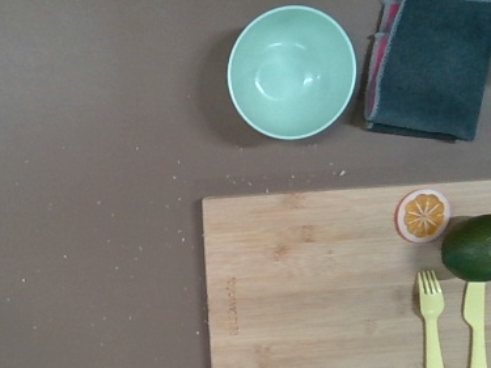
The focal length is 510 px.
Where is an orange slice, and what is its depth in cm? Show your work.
Position in the image: (423, 215)
Endpoints: (396, 215), (449, 215)
Span in pixels = 449 − 396 = 53 px
Real span ≈ 5.7 cm
Depth = focal length × real span ÷ span in pixels = 510 × 5.7 ÷ 53 = 54.8 cm
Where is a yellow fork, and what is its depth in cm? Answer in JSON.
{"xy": [431, 300], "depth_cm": 54.3}
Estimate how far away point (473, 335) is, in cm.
56.1
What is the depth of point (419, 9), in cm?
49.1
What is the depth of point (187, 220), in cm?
55.0
